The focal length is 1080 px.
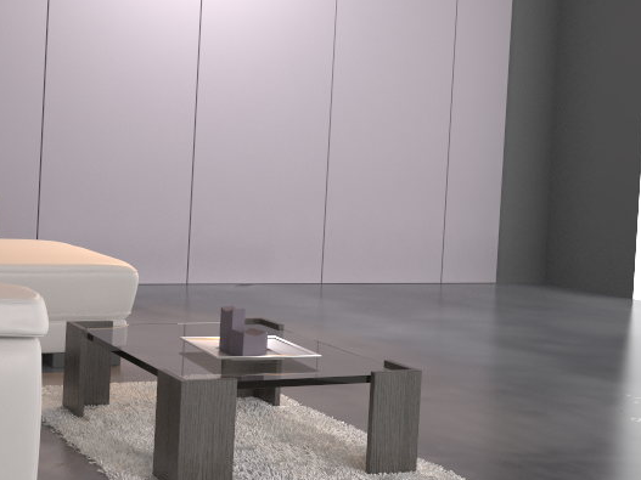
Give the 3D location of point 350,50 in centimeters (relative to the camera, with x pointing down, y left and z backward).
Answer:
(-129, -21, -733)

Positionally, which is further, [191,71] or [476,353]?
[191,71]

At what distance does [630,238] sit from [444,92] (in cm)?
162

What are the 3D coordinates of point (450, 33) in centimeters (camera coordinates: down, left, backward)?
(-147, -92, -775)

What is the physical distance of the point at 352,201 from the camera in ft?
24.4

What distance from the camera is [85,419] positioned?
3233mm

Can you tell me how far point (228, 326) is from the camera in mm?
3028

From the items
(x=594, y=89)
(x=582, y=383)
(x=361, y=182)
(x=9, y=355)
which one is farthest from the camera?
(x=594, y=89)

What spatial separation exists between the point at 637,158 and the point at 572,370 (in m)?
3.31

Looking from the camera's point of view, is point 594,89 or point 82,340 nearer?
point 82,340

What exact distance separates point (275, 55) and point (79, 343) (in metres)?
4.14

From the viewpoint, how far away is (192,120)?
6777 mm

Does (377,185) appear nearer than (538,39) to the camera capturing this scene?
Yes

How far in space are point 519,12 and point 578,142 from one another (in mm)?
1049

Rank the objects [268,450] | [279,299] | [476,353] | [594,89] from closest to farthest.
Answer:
[268,450]
[476,353]
[279,299]
[594,89]

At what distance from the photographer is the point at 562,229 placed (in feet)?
27.1

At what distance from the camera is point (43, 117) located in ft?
20.6

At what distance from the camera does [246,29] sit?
22.7 ft

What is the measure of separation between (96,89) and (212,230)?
1186 mm

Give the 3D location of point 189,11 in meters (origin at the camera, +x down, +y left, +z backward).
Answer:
(-1.44, 0.82, -6.69)

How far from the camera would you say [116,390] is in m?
3.62

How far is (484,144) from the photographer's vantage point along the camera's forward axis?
7.99 meters

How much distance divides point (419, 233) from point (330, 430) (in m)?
4.55
